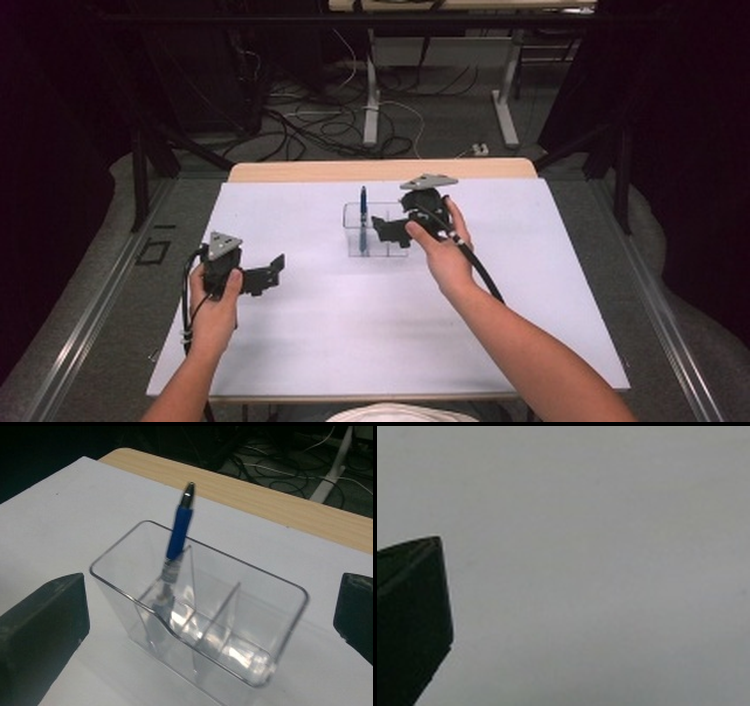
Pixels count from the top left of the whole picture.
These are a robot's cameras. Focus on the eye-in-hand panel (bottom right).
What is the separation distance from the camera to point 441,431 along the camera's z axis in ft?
1.005

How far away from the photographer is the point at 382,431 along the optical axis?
0.308 meters

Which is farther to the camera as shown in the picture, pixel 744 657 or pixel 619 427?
pixel 619 427

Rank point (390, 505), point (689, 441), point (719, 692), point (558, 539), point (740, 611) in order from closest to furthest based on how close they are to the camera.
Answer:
point (719, 692) < point (740, 611) < point (558, 539) < point (390, 505) < point (689, 441)

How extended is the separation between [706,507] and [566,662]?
0.119 metres

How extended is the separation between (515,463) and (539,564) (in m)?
0.081

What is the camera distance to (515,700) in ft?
0.628

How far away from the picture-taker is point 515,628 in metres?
0.212

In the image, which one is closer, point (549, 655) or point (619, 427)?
point (549, 655)

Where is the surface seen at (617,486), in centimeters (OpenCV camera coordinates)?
(3.2, -4.6, 26.6)

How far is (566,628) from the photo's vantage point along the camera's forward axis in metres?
0.210

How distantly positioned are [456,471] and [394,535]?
5.4 centimetres

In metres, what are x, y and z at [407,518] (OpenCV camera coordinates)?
(-0.081, -0.026, 0.259)

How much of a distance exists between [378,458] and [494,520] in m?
0.090

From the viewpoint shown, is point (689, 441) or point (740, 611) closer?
point (740, 611)

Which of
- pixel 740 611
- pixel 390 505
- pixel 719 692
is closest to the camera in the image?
pixel 719 692

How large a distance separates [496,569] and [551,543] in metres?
0.030

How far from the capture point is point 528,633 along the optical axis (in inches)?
8.27

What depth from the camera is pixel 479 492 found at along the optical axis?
269 mm

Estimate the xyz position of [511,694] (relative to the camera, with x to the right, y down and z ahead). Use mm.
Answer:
(-20, 51, 193)

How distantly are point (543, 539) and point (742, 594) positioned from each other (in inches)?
4.12

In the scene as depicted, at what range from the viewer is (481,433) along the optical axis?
30.4cm

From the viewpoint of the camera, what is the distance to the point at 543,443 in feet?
0.964
